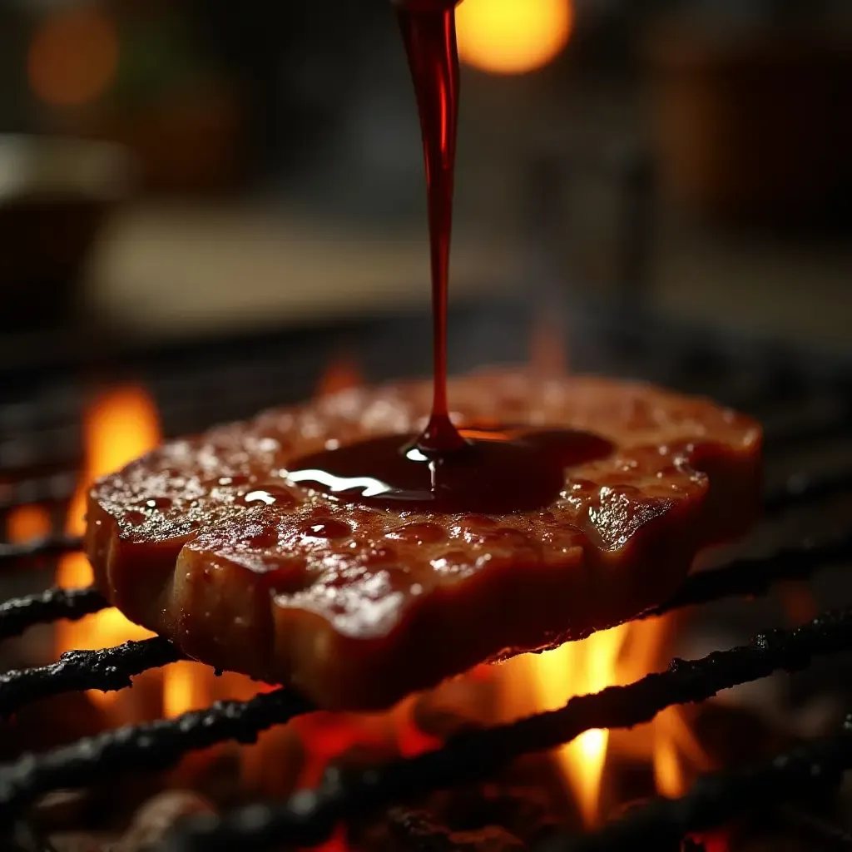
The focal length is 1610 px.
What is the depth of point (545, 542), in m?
0.356
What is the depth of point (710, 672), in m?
0.346
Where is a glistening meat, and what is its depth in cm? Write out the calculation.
Position in the image: (413, 566)
Edges: (96, 581), (755, 489)
Apparent span = √((755 − 96)² + (581 − 489)²) = 665 px
Physical span ≈ 15.0 cm
Distance = focal length × physical span ÷ apparent span = 1610 × 15.0 ÷ 665 = 36.3 cm
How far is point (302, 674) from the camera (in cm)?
33.9
